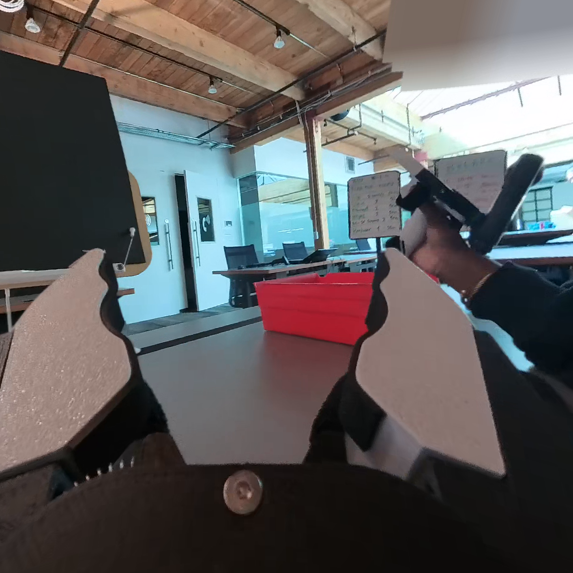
Does the red bin at x=312, y=303 appear closer to the camera than the dark table at x=236, y=383 in this picture?
A) Yes B) No
B) No
Looking at this photo, what's the depth of the black board at x=30, y=164?
A) 501 mm B) 825 mm
A) 501 mm
Please compare the dark sleeve at x=552, y=324 and point x=275, y=87 and say which is nearer to the camera.
A) the dark sleeve at x=552, y=324 B) point x=275, y=87
A) the dark sleeve at x=552, y=324
Which is more close to camera, point x=94, y=290 or point x=404, y=155?
A) point x=94, y=290 B) point x=404, y=155
A) point x=94, y=290
Point x=346, y=104 is further than point x=219, y=390 by how much?
A) 5971 mm B) 4243 mm
B) 4243 mm
